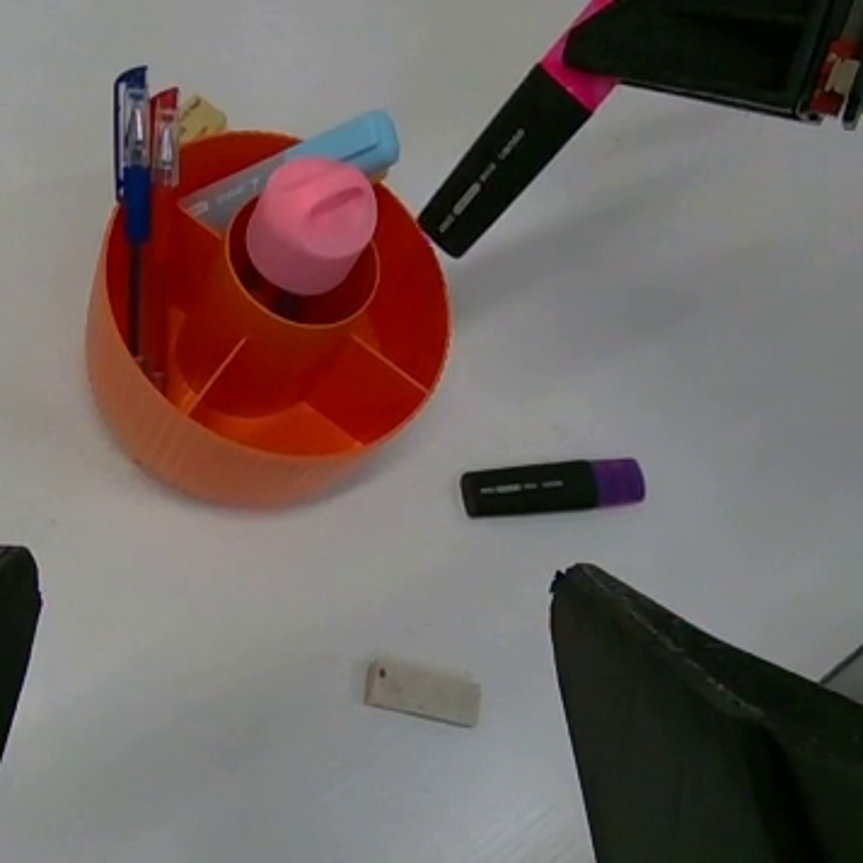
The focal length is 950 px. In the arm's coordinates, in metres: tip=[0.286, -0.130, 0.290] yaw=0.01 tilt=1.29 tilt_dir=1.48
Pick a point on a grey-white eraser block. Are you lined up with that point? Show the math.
Grey-white eraser block: pixel (400, 687)
Where the gripper would land if lowered vertically: (89, 744)
Error right in the image ≈ 0.136 m
Error up in the image ≈ 0.031 m
Image right, in the arm's axes = (cos(yaw), sin(yaw)) = (cos(0.01), sin(0.01)) = (1.000, 0.010)
Image up, in the arm's axes = (-sin(yaw), cos(yaw)) = (-0.010, 1.000)
Move = error right · image right + error up · image up = 0.136 · (1.000, 0.010) + 0.031 · (-0.010, 1.000) = (0.136, 0.032) m
New position = tip + move = (0.286, -0.130) + (0.136, 0.032) = (0.422, -0.098) m
Distance to move = √(0.136² + 0.032²) = 0.140 m
Lined up (within 0.02 m)? 0.140 ≥ 0.02, so no
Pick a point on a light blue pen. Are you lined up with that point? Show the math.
Light blue pen: pixel (366, 143)
Where the gripper would land if lowered vertically: (89, 744)
Error right in the image ≈ 0.069 m
Error up in the image ≈ 0.218 m
Image right, in the arm's axes = (cos(yaw), sin(yaw)) = (cos(0.01), sin(0.01)) = (1.000, 0.010)
Image up, in the arm's axes = (-sin(yaw), cos(yaw)) = (-0.010, 1.000)
Move = error right · image right + error up · image up = 0.069 · (1.000, 0.010) + 0.218 · (-0.010, 1.000) = (0.067, 0.219) m
New position = tip + move = (0.286, -0.130) + (0.067, 0.219) = (0.353, 0.089) m
Distance to move = √(0.067² + 0.219²) = 0.229 m
Lined up (within 0.02 m)? 0.229 ≥ 0.02, so no
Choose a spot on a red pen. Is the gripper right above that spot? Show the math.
Red pen: pixel (168, 107)
Where the gripper would land if lowered vertically: (89, 744)
Error right in the image ≈ -0.008 m (as if seen from straight overhead; perspective puts the point's pixel right of the landing spot)
Error up in the image ≈ 0.222 m
Image right, in the arm's axes = (cos(yaw), sin(yaw)) = (cos(0.01), sin(0.01)) = (1.000, 0.010)
Image up, in the arm's axes = (-sin(yaw), cos(yaw)) = (-0.010, 1.000)
Move = error right · image right + error up · image up = -0.008 · (1.000, 0.010) + 0.222 · (-0.010, 1.000) = (-0.010, 0.222) m
New position = tip + move = (0.286, -0.130) + (-0.010, 0.222) = (0.276, 0.092) m
Distance to move = √((-0.010)² + 0.222²) = 0.222 m
Lined up (within 0.02 m)? 0.222 ≥ 0.02, so no
